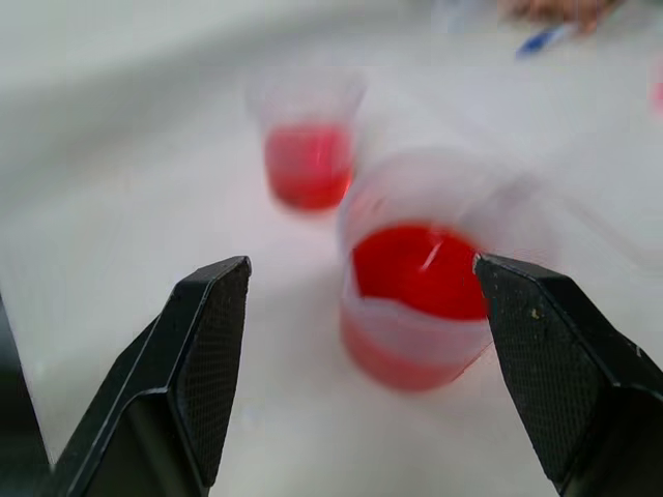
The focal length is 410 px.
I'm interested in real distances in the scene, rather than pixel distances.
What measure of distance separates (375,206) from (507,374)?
0.14m

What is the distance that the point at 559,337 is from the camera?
0.07 metres

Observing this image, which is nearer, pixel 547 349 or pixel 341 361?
pixel 547 349

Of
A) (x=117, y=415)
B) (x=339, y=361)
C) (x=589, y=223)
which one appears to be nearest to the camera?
(x=117, y=415)

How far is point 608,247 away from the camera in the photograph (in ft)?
0.98

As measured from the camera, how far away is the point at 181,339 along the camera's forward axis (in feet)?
0.21

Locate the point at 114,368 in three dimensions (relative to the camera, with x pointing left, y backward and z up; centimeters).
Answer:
(3.2, -6.1, -1.8)

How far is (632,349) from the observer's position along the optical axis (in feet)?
0.20

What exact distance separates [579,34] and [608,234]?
0.31 metres

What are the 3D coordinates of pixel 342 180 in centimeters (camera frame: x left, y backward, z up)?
(-1.0, -29.5, 4.7)

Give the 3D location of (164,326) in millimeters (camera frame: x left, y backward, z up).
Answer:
(26, -66, -13)

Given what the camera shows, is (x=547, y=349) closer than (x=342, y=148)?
Yes

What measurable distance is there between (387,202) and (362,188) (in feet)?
0.10

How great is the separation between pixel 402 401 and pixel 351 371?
3.3 cm

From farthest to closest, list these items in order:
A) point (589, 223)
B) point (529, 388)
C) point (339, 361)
point (589, 223) → point (339, 361) → point (529, 388)

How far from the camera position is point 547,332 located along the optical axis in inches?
2.77

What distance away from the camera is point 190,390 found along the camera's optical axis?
0.204 feet

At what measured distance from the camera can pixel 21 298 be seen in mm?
267

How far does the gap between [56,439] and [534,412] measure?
249 millimetres

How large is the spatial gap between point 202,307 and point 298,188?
0.750 feet

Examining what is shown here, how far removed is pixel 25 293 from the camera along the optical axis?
0.882 ft

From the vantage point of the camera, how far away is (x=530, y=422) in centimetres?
7.6

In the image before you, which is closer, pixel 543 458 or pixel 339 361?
pixel 543 458
